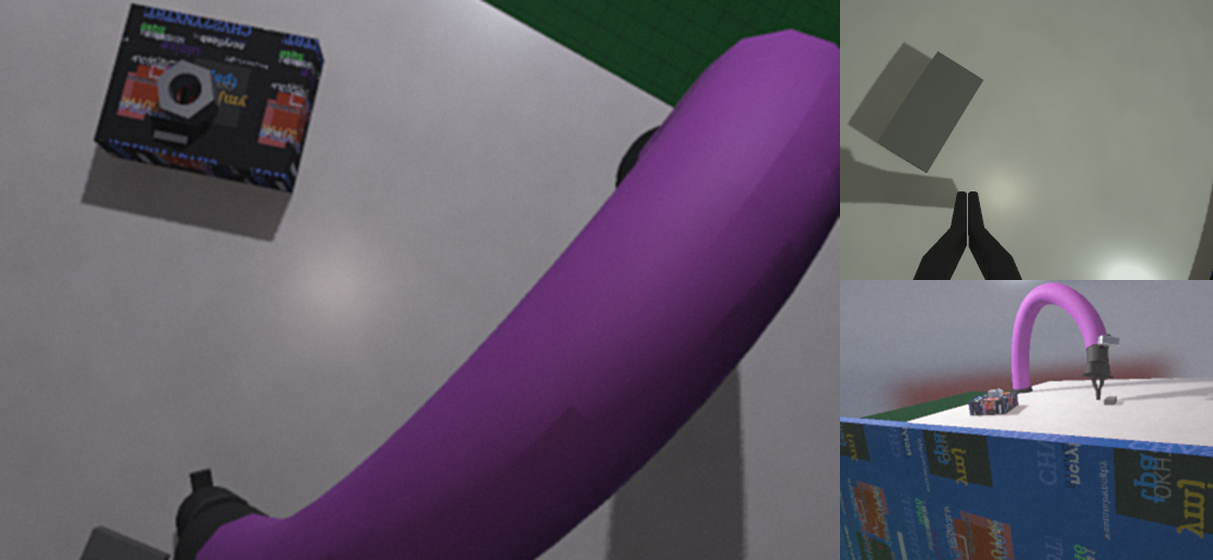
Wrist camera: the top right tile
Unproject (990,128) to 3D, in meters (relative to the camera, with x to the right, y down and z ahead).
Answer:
(-0.020, -0.007, 0.167)

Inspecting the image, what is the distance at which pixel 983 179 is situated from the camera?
0.534ft

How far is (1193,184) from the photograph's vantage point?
9.15 inches

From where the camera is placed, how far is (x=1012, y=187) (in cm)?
16.9

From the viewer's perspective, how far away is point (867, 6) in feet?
0.479

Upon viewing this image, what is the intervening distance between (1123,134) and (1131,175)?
30 mm

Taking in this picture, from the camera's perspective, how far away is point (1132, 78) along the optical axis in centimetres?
21.4

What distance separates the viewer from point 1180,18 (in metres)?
0.254

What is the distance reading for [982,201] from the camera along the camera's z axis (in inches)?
6.35

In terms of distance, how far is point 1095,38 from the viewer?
205mm

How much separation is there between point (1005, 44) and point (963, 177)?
0.085 m

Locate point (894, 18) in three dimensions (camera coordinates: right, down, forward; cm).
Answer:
(-7.5, -7.3, 15.2)

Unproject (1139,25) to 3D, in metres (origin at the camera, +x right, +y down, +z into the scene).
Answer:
(0.097, -0.094, 0.226)

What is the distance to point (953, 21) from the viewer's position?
6.52 inches

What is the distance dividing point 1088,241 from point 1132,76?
12.2cm
